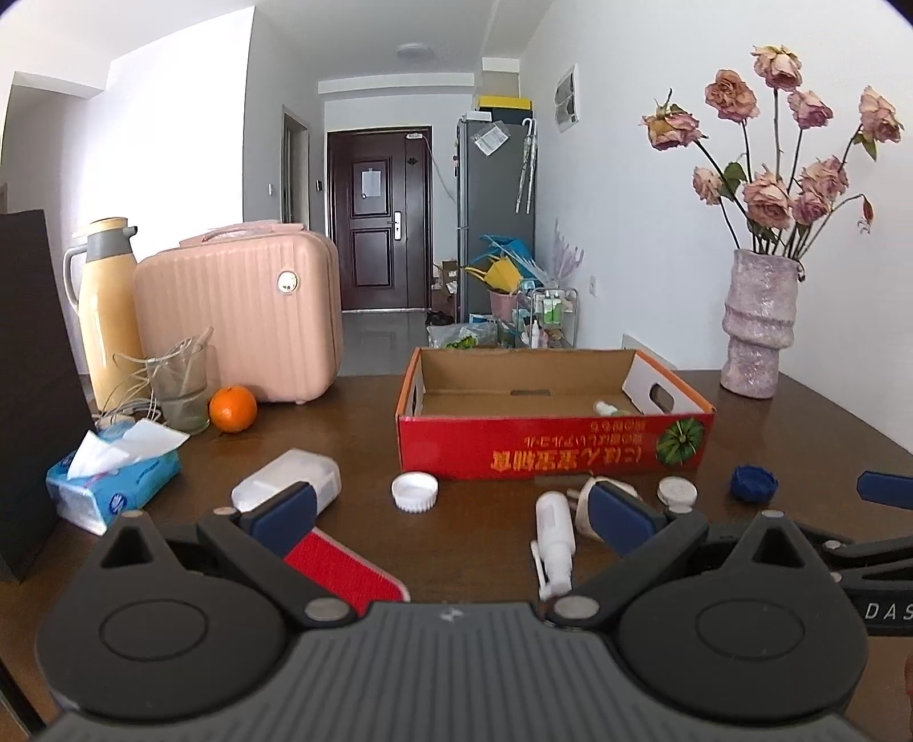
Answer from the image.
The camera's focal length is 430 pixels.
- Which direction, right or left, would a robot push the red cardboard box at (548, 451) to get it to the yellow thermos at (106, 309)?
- left
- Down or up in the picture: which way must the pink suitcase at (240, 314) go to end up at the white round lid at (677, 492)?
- down
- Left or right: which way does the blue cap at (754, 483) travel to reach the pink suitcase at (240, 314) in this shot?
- left
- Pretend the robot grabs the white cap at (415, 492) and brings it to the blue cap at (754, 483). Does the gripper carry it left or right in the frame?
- right
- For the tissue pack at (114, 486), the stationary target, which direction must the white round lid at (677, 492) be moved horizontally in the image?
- left
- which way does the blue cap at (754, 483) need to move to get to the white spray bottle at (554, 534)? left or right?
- left
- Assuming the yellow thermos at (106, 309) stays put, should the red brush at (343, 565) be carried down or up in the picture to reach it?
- up
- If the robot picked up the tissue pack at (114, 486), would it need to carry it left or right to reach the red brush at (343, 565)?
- right
